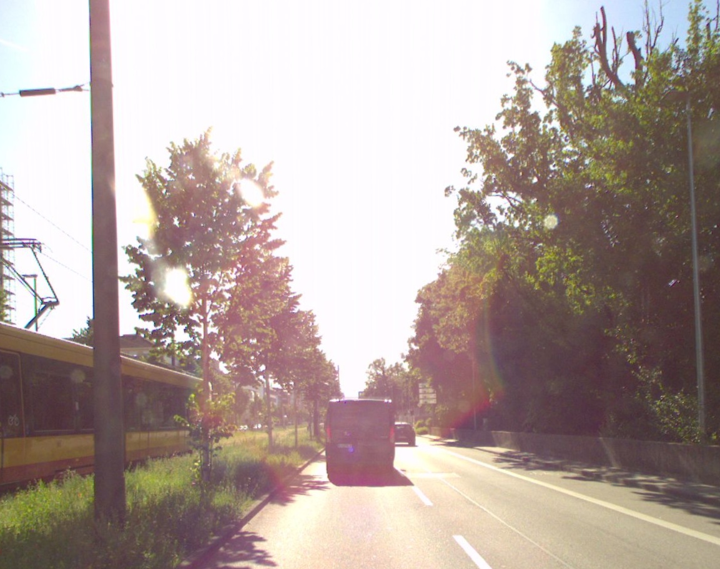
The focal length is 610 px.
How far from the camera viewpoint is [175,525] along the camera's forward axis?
22.9 feet

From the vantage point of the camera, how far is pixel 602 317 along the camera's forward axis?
2344cm

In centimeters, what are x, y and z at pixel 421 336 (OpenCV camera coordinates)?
(469, 403, 4739)

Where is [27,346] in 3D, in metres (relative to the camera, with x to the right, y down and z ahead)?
(-6.46, 1.19, 11.59)

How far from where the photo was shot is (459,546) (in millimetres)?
6799

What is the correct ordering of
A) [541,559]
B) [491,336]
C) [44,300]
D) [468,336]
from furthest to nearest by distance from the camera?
[468,336] > [491,336] > [44,300] > [541,559]

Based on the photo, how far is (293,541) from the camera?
7.04m

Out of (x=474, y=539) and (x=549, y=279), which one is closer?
(x=474, y=539)

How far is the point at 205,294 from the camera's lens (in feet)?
40.6

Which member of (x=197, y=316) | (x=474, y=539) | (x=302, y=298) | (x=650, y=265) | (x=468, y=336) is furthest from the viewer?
(x=468, y=336)

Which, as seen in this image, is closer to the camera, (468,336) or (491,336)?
(491,336)

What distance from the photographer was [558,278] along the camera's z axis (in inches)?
1083

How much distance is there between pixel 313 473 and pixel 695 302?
1143cm

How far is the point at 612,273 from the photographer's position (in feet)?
55.6

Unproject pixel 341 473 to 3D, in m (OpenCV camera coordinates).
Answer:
(-0.54, 5.26, 16.52)

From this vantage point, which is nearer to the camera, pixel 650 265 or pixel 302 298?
pixel 650 265

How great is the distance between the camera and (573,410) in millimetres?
22743

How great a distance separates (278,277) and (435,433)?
44.9 meters

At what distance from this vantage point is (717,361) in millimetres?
16669

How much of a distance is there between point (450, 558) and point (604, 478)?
10.4 meters

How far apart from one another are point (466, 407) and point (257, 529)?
4481cm

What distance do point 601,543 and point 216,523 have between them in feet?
16.2

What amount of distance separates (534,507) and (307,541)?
15.3 feet
